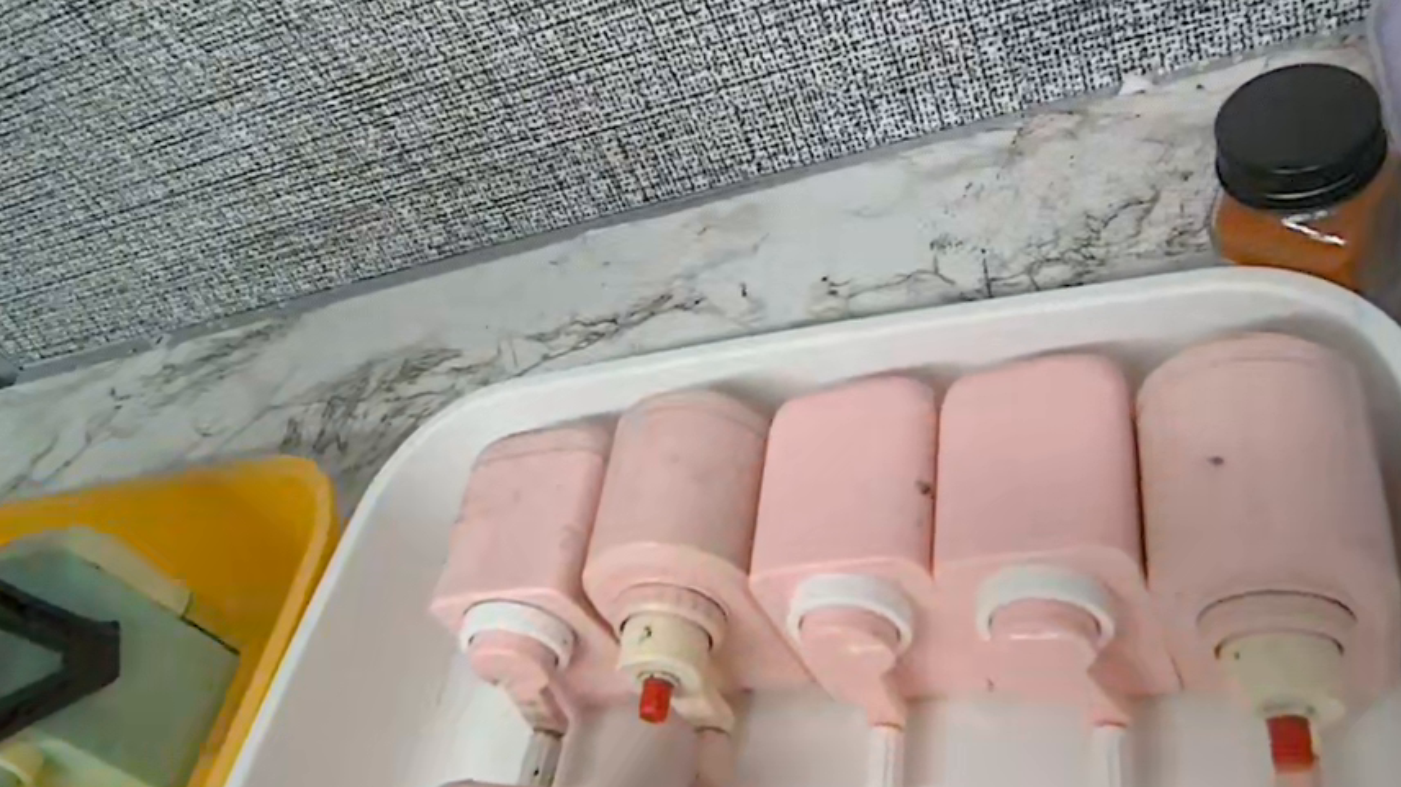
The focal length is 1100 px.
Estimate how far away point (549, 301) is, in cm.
59.0
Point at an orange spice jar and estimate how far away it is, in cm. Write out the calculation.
Position in the image: (1306, 169)
Endpoints: (1307, 272), (1311, 63)
Apparent size = √((1311 - 1307)² + (272 - 63)²) = 209 px
True size ≈ 5.5 cm
Depth = focal length × true size / apparent size = 1100 × 5.5 / 209 = 28.9 cm
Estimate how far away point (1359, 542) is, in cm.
24.6
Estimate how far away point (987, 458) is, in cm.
30.4
